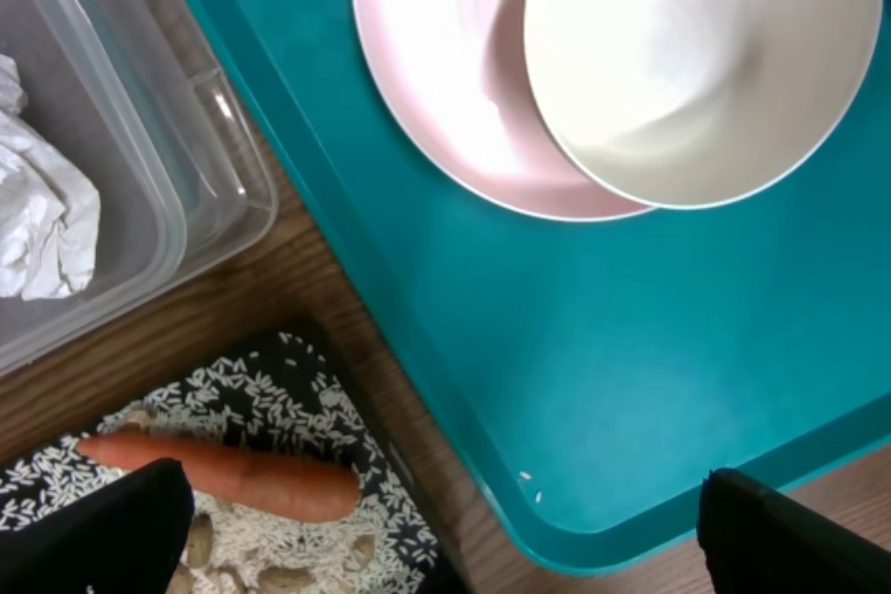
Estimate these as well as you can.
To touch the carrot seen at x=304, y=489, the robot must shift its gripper 6.5 centimeters left, 11.4 centimeters down and 11.1 centimeters forward.
